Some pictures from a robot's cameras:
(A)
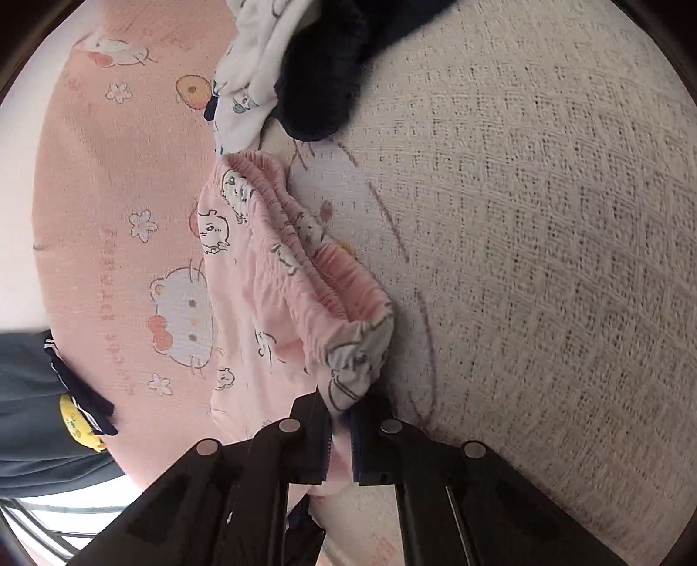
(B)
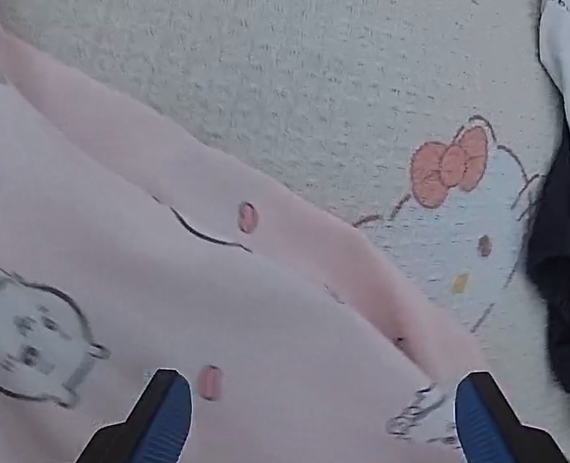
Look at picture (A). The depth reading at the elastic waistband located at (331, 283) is 10.3cm.
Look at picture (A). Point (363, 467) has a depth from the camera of 6.7cm.
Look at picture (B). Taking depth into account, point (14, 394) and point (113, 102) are 8.8cm apart.
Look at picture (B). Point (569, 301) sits 24.6cm from the camera.
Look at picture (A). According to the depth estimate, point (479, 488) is 5.0cm from the camera.
